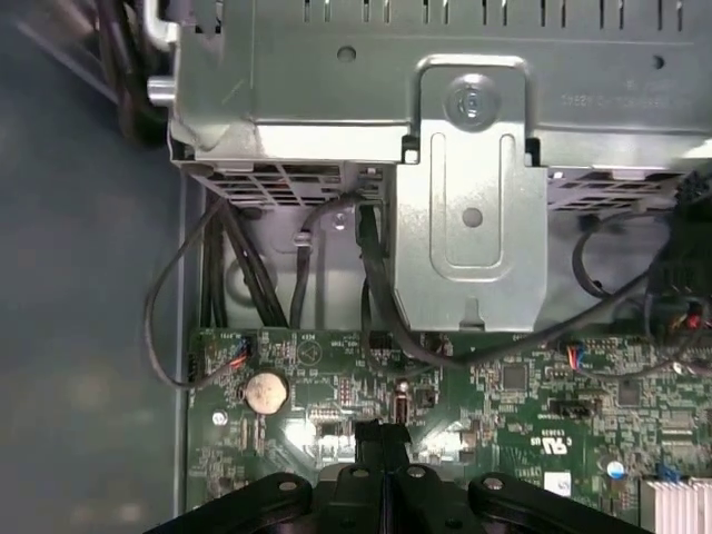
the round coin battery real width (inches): 0.8
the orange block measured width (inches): not in this picture
